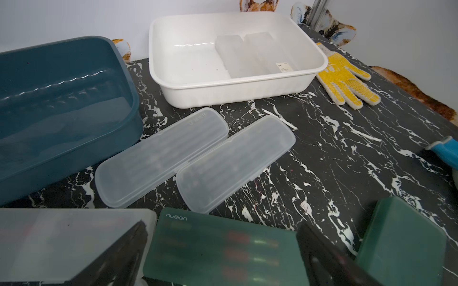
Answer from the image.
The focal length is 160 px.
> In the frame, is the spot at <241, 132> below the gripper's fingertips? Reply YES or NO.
NO.
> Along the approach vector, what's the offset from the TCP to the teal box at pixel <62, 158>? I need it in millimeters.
104 millimeters.
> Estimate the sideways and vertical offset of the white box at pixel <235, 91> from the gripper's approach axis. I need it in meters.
Right 0.021 meters, up 0.027 meters.
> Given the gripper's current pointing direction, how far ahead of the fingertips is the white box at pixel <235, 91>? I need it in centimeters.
23.9 centimeters.
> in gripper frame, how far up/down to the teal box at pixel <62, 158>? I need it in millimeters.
Down 22 millimeters.
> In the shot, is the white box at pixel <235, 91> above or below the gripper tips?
Above.
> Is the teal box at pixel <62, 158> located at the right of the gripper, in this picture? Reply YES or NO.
NO.
